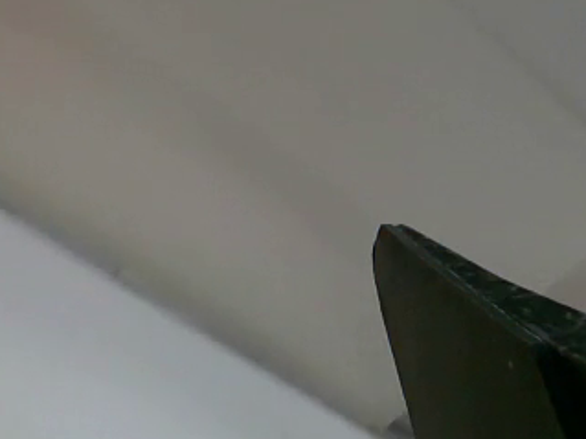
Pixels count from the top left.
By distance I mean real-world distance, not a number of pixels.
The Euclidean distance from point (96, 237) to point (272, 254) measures 25.2 centimeters.
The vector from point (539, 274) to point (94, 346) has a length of 66.9 centimeters.
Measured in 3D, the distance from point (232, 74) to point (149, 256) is 30.1 centimeters.
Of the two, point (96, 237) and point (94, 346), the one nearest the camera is point (94, 346).
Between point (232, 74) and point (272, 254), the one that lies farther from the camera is point (272, 254).
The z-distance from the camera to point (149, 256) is 101.9 centimeters.
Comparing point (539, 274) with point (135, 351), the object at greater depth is point (539, 274).
